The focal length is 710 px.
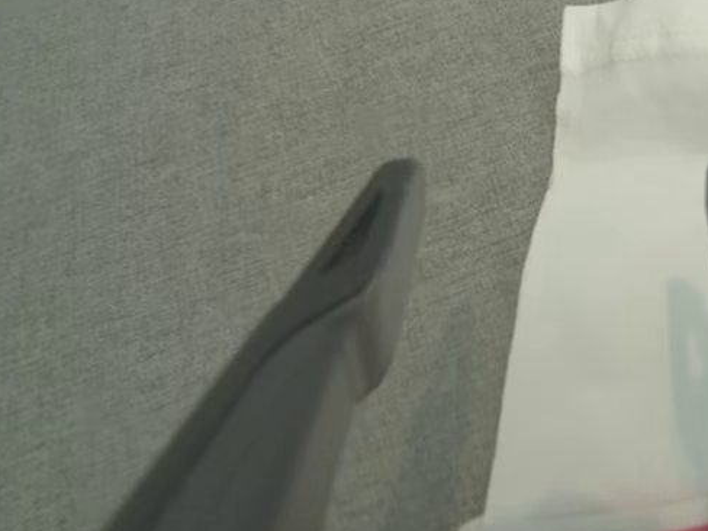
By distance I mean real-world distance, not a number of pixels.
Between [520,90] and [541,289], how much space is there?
0.186 ft

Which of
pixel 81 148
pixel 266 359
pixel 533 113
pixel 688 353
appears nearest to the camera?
pixel 266 359

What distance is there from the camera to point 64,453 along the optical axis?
0.612 ft

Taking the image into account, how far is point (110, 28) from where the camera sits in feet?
0.797

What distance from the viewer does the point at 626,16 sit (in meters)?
0.169

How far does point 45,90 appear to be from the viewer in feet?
0.782

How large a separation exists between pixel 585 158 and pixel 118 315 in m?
0.120

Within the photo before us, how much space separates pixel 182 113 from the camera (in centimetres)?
21.6

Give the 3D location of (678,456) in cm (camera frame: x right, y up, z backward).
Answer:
(6.5, -3.9, -14.0)

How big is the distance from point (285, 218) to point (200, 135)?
4.0 centimetres

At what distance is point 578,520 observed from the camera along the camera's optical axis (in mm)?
143

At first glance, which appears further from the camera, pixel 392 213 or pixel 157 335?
pixel 157 335

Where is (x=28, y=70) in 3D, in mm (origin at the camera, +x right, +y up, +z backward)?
(-101, 62, -246)

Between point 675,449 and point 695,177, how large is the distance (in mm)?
61

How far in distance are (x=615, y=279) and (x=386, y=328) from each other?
0.083 meters

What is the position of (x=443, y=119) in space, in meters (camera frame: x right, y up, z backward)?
(0.023, 0.038, -0.186)

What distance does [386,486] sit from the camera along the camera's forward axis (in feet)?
0.521

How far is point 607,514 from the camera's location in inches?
5.57

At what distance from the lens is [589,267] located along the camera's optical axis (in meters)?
0.157

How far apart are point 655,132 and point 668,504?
84 millimetres

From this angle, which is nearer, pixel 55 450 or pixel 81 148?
pixel 55 450

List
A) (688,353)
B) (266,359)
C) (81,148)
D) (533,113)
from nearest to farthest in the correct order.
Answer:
1. (266,359)
2. (688,353)
3. (533,113)
4. (81,148)

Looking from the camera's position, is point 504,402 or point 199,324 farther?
point 199,324
